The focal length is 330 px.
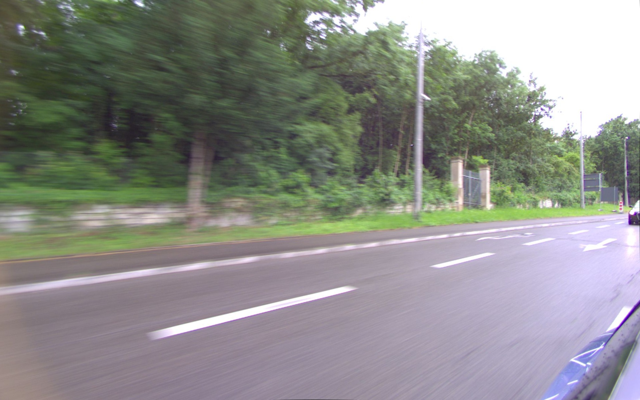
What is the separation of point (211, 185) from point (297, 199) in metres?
3.50

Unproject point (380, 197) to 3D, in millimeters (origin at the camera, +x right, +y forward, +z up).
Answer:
(3428, 17488, -80)

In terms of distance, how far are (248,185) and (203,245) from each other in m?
4.35

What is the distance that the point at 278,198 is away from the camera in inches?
530

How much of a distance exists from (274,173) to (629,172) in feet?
234

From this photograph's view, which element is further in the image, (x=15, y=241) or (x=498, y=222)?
(x=498, y=222)

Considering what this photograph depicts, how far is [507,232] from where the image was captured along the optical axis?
15.1m

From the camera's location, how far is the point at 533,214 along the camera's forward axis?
24386 mm

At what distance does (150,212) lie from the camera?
34.6 feet

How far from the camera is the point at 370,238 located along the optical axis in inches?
454

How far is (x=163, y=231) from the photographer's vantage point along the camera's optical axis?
391 inches

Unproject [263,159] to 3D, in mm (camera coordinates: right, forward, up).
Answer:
(-2841, 18137, 1956)

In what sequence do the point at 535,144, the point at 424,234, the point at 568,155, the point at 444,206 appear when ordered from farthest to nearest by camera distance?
1. the point at 568,155
2. the point at 535,144
3. the point at 444,206
4. the point at 424,234

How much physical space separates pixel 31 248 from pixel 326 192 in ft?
34.7

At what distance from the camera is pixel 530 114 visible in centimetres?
3577

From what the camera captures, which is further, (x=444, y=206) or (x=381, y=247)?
(x=444, y=206)

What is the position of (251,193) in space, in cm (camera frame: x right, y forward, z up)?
(-250, 1286, 11)

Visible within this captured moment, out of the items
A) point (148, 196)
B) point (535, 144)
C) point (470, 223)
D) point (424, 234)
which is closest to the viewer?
point (148, 196)

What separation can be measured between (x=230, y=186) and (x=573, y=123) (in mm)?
63224

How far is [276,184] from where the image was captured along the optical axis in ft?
52.5

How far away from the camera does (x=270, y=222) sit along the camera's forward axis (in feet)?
43.5

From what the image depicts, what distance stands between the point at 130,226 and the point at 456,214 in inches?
699

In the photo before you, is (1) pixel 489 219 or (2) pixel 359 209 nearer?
(2) pixel 359 209
